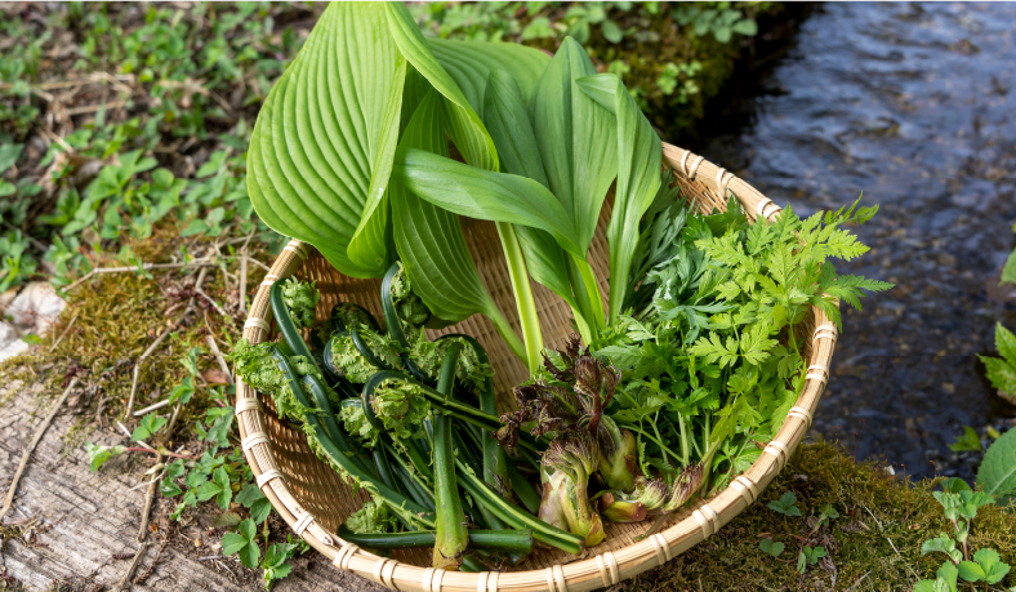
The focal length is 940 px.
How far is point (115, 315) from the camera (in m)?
0.584
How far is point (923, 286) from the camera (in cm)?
66.7
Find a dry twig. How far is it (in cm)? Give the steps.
Pixel: (139, 267)
Opposite edges: (63, 289), (213, 261)
Size in pixels = sqrt((213 - 63)^2 + (289 - 261)^2) = 153 px
True size ≈ 9.8 cm
Distance from the camera = focal length * true size / size in pixels = 940 * 9.8 / 153 = 60.2 cm
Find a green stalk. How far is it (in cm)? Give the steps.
Pixel: (446, 479)
Opposite edges: (449, 347), (449, 569)
Size in pixels = 569 - 347 = 222 px
True size ≈ 10.1 cm
Distance from the camera = focal length * true size / size in pixels = 940 * 10.1 / 222 = 42.8 cm
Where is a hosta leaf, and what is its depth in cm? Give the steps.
Pixel: (628, 177)
Opposite edges: (615, 319), (618, 76)
Size in pixels = sqrt((618 - 615)^2 + (319 - 76)^2) = 243 px
True size ≈ 13.2 cm
Distance from the camera = focal length * true size / size in pixels = 940 * 13.2 / 243 = 51.1 cm
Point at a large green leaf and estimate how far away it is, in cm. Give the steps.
Pixel: (439, 239)
Opposite edges: (415, 110), (518, 355)
Size in pixels = sqrt((518 - 415)^2 + (355 - 110)^2) = 266 px
True size ≈ 14.5 cm
Distance from the camera = focal length * true size / size in pixels = 940 * 14.5 / 266 = 51.2 cm
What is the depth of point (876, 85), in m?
0.795
